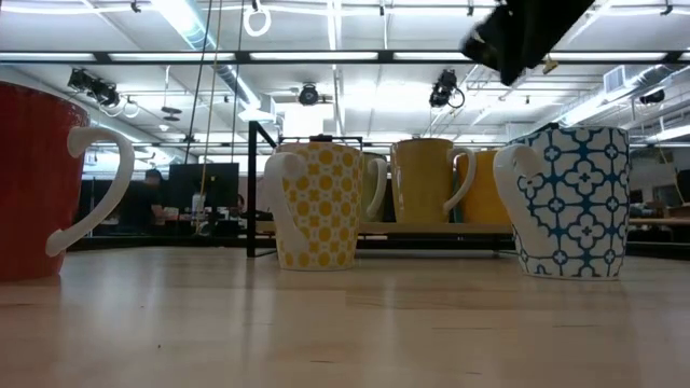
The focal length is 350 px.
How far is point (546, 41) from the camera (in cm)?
27.2
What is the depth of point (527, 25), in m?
0.331
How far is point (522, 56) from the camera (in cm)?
31.3
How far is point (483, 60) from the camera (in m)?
0.390
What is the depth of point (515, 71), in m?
0.305
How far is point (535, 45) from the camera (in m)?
0.272
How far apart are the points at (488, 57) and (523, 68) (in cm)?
9.2
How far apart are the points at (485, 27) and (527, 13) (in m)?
0.037
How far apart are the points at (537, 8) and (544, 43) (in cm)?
3.0
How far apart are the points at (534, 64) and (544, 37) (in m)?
0.021
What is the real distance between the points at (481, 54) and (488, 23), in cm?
6.0
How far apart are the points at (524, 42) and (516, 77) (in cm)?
4.3
